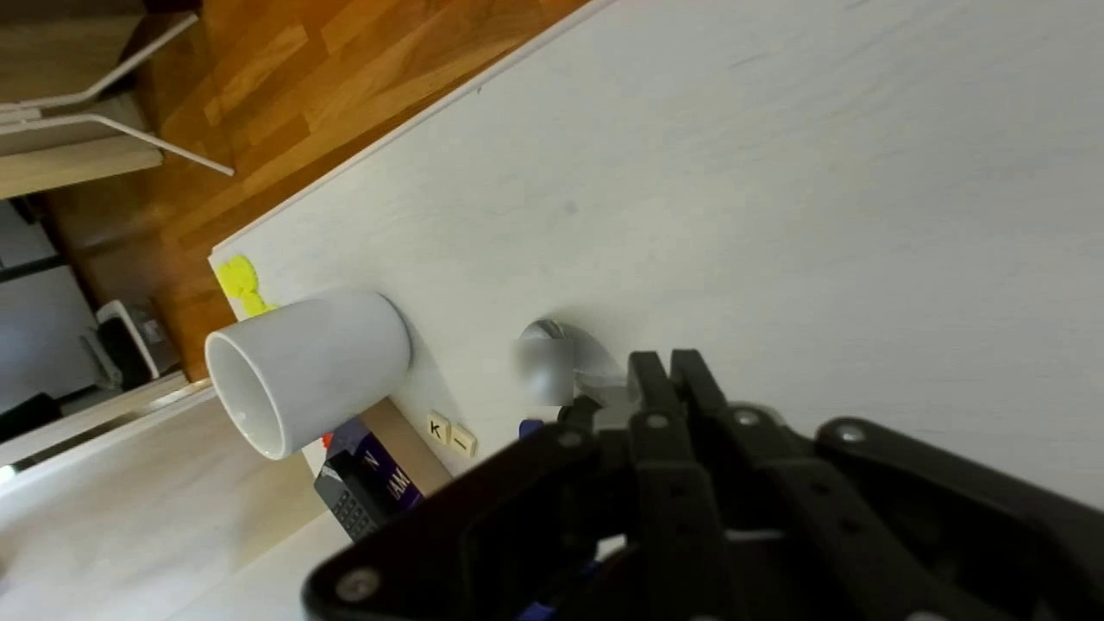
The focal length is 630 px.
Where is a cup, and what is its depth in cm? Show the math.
Location: (308, 363)
Edge pixels: (223, 405), (406, 331)
Size in pixels = sqrt((406 - 223)^2 + (405 - 331)^2) = 197 px
Actual size: about 11.5 cm
Distance from the camera = focal length * actual size / size in pixels = 630 * 11.5 / 197 = 36.8 cm
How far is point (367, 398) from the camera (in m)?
0.39
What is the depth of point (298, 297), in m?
0.50
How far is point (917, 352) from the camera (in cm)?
20.9
